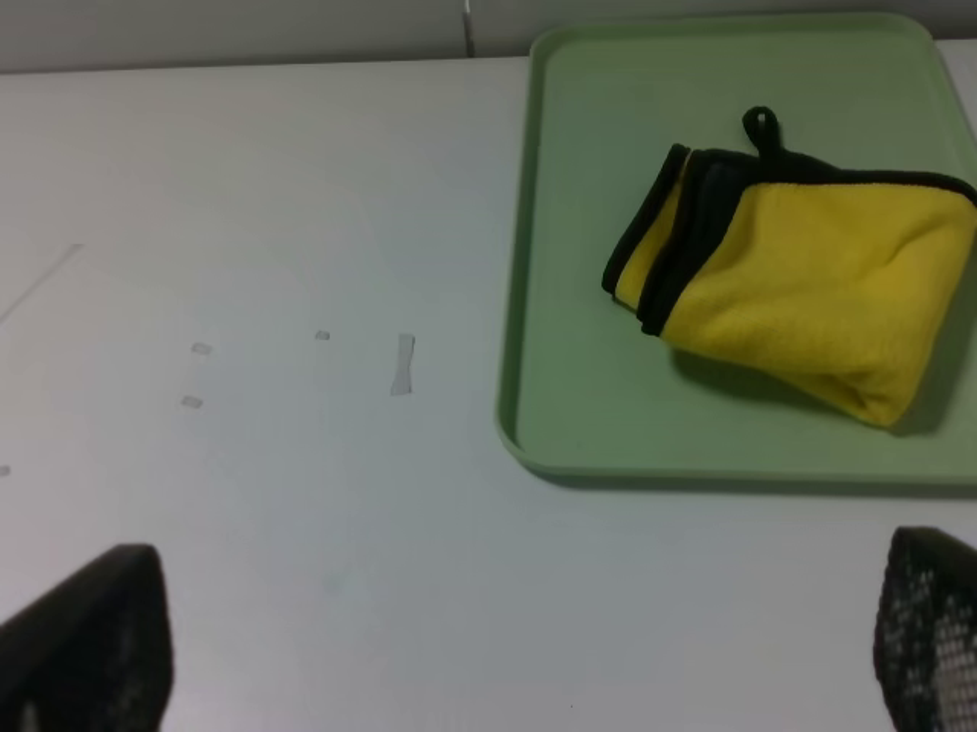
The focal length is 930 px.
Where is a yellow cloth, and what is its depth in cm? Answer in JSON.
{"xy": [819, 282], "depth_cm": 41.5}
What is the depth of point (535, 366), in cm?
45.4
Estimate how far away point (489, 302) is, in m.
0.48
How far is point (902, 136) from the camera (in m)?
0.54
